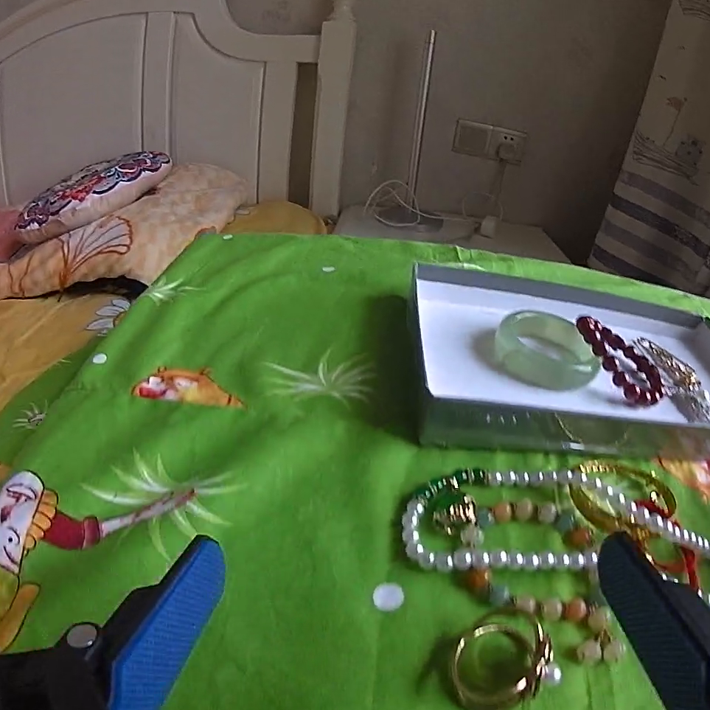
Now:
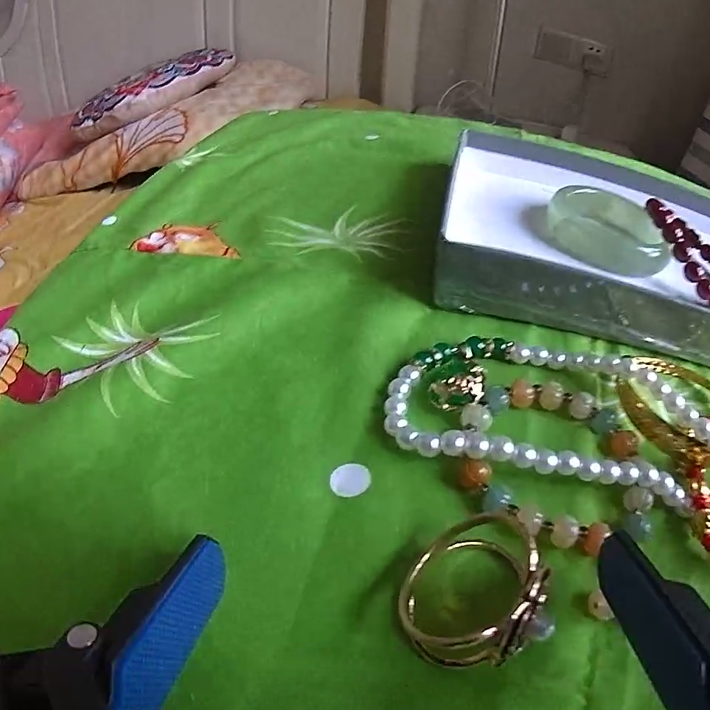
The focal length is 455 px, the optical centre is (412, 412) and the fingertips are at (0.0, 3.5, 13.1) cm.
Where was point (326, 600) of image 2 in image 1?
[392, 686]
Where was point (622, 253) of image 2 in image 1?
[562, 374]
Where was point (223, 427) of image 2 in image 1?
[274, 568]
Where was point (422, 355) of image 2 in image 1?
[421, 490]
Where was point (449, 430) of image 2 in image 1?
[456, 549]
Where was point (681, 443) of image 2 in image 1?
[626, 528]
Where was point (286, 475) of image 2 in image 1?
[336, 600]
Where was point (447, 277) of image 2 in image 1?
[431, 423]
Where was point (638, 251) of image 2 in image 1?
[575, 370]
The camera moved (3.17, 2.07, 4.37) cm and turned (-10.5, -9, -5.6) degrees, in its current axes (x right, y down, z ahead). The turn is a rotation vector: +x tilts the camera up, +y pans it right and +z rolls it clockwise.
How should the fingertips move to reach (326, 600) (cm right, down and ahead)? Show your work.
In image 1: (392, 686)
Lens distortion: large, but it has little effect on this depth
Without the rotation = (392, 686) rotated by (10.5, 9, 5.6) degrees = (442, 583)
Parallax in x = 442 - 326 = 116 px
Pixels from centre = 442 - 412 = 30 px
Depth = (focal length * move right - pixels from centre * move ahead) / parallax = (455 * 3.17 - 30 * 4.37) / 116 = (1442.35 - 131.1) / 116 = 1311.25 / 116 = 11.3 cm
Right of the camera: about -2.3 cm
Down from the camera: about 5.0 cm
From the fingertips = (right, down, depth) - fingertips = (-2.3, 5.0, 11.3) - (0.0, 3.5, 13.1) = (-2.3, 1.5, -1.8) cm
Between the fingers? maybe
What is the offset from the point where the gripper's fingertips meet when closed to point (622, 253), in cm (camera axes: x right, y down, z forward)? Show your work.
In image 1: (562, 374)
Lens distortion: too large to triangulate
Depth: about 20.9 cm
Right of the camera: about 11.0 cm
Down from the camera: about -8.3 cm
From the fingertips = (right, down, depth) - fingertips = (11.0, -8.3, 20.9) - (0.0, 3.5, 13.1) = (11.0, -11.8, 7.8) cm
Between the fingers? no
